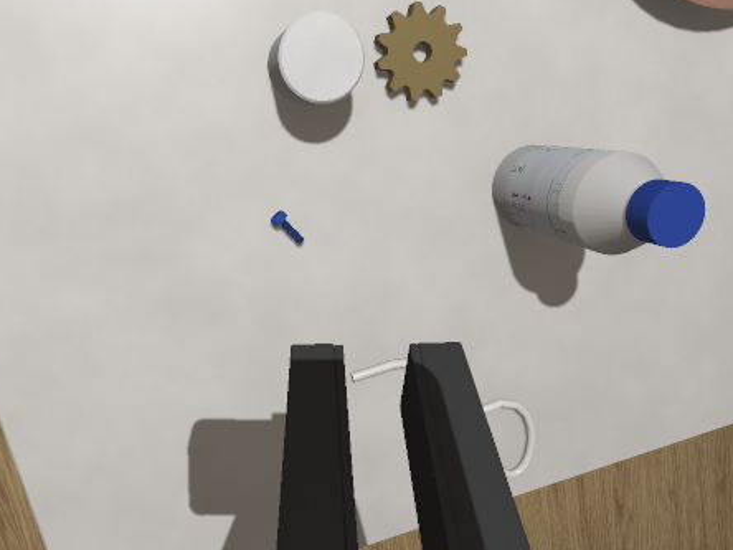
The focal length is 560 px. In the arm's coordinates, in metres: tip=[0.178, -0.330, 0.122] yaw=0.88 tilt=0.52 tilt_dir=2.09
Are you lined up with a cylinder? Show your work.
Cylinder: pixel (316, 60)
Going straight down, the gripper lands at: (261, 218)
Error right in the picture ≈ 0.025 m
Error up in the picture ≈ 0.086 m
Picture right, in the arm's axes = (cos(yaw), sin(yaw)) = (cos(0.88), sin(0.88)) = (0.637, 0.771)
Picture up, in the arm's axes = (-sin(yaw), cos(yaw)) = (-0.771, 0.637)
Move = error right × picture right + error up × picture up = 0.025 × (0.637, 0.771) + 0.086 × (-0.771, 0.637) = (-0.050, 0.074) m
Goal = tip + move = (0.178, -0.330) + (-0.050, 0.074) = (0.128, -0.256) m
Length of the move = √((-0.050)² + 0.074²) = 0.089 m
Lined up (within 0.02 m)? 0.089 ≥ 0.02, so no
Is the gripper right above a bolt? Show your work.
Bolt: pixel (286, 225)
Going straight down, the gripper lands at: (261, 218)
Error right in the picture ≈ 0.014 m
Error up in the picture ≈ -0.003 m
Picture right, in the arm's axes = (cos(yaw), sin(yaw)) = (cos(0.88), sin(0.88)) = (0.637, 0.771)
Picture up, in the arm's axes = (-sin(yaw), cos(yaw)) = (-0.771, 0.637)
Move = error right × picture right + error up × picture up = 0.014 × (0.637, 0.771) + (-0.003) × (-0.771, 0.637) = (0.011, 0.009) m
Goal = tip + move = (0.178, -0.330) + (0.011, 0.009) = (0.189, -0.321) m
Length of the move = √(0.011² + 0.009²) = 0.014 m
Lined up (within 0.02 m)? 0.014 < 0.02, so yes
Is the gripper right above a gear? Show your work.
Gear: pixel (433, 43)
Going straight down, the gripper lands at: (261, 218)
Error right in the picture ≈ 0.102 m
Error up in the picture ≈ 0.098 m
Picture right, in the arm's axes = (cos(yaw), sin(yaw)) = (cos(0.88), sin(0.88)) = (0.637, 0.771)
Picture up, in the arm's axes = (-sin(yaw), cos(yaw)) = (-0.771, 0.637)
Move = error right × picture right + error up × picture up = 0.102 × (0.637, 0.771) + 0.098 × (-0.771, 0.637) = (-0.011, 0.141) m
Goal = tip + move = (0.178, -0.330) + (-0.011, 0.141) = (0.167, -0.189) m
Length of the move = √((-0.011)² + 0.141²) = 0.141 m
Lined up (within 0.02 m)? 0.141 ≥ 0.02, so no
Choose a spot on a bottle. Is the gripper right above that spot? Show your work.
Bottle: pixel (595, 199)
Going straight down, the gripper lands at: (261, 218)
Error right in the picture ≈ 0.153 m
Error up in the picture ≈ 0.016 m
Picture right, in the arm's axes = (cos(yaw), sin(yaw)) = (cos(0.88), sin(0.88)) = (0.637, 0.771)
Picture up, in the arm's axes = (-sin(yaw), cos(yaw)) = (-0.771, 0.637)
Move = error right × picture right + error up × picture up = 0.153 × (0.637, 0.771) + 0.016 × (-0.771, 0.637) = (0.085, 0.128) m
Goal = tip + move = (0.178, -0.330) + (0.085, 0.128) = (0.263, -0.202) m
Length of the move = √(0.085² + 0.128²) = 0.154 m
Lined up (within 0.02 m)? 0.154 ≥ 0.02, so no
